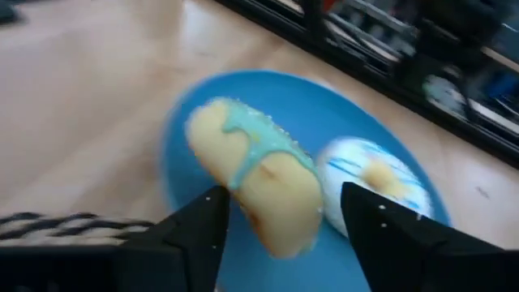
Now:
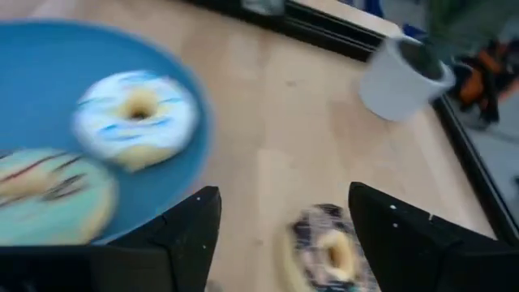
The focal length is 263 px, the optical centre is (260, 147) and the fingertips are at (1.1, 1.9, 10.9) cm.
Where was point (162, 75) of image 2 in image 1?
[388, 152]
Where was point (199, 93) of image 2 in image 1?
[428, 183]
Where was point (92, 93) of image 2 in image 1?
[340, 152]
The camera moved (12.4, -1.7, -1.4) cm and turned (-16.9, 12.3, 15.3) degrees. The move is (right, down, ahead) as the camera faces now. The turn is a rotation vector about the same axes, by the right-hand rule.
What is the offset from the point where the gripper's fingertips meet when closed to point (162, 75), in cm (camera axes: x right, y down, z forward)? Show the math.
In image 1: (388, 152)
Lens distortion: small
Corrected for the turn = (388, 152) rotated by (16.9, -12.3, -15.3) degrees = (316, 49)
Shift in x = 316 - 162 = 154 px
Pixels from centre = 316 - 260 = 56 px
Depth = (focal length · move right - pixels from centre · move ahead) / shift = (263 · 12.4 - 56 · (-1.4)) / 154 = (3261.2 - (-78.4)) / 154 = 3339.6 / 154 = 21.7 cm
Right of the camera = (x - centre x) · depth / focal length = (162 - 260) · 21.7 / 263 = -8.1 cm
Down from the camera = (y - centre y) · depth / focal length = (75 - 147) · 21.7 / 263 = -5.9 cm
Offset = (right, down, depth) - fingertips = (-8.1, -5.9, 21.7) - (1.1, 1.9, 10.9) = (-9.2, -7.8, 10.8) cm
Between the fingers? no
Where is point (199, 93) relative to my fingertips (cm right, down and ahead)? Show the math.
In image 1: (428, 183)
Lens distortion: small
Corrected for the turn = (428, 183) rotated by (16.9, -12.3, -15.3) degrees = (354, 71)
Shift in x = 354 - 199 = 155 px
Pixels from centre = 354 - 260 = 94 px
Depth = (focal length · move right - pixels from centre · move ahead) / shift = (263 · 12.4 - 94 · (-1.4)) / 155 = (3261.2 - (-131.6)) / 155 = 3392.8 / 155 = 21.9 cm
Right of the camera = (x - centre x) · depth / focal length = (199 - 260) · 21.9 / 263 = -5.1 cm
Down from the camera = (y - centre y) · depth / focal length = (93 - 147) · 21.9 / 263 = -4.5 cm
Offset = (right, down, depth) - fingertips = (-5.1, -4.5, 21.9) - (1.1, 1.9, 10.9) = (-6.2, -6.4, 11.0) cm
Between the fingers? no
